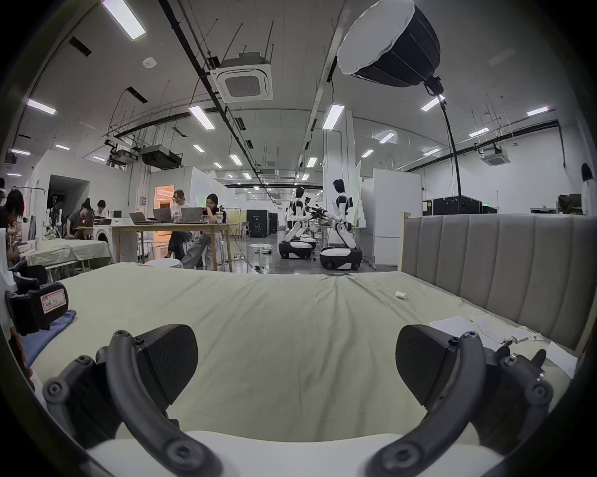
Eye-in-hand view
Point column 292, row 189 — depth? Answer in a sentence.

I'd say 8.74 meters.

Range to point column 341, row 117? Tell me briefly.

Depth: 5.50 meters.

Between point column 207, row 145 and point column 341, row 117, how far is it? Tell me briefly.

Approximately 6.55 meters.

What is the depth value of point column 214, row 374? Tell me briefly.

Roughly 0.25 meters.

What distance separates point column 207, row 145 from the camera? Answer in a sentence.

It's about 7.50 meters away.

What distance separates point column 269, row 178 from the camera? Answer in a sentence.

I'd say 8.94 meters.

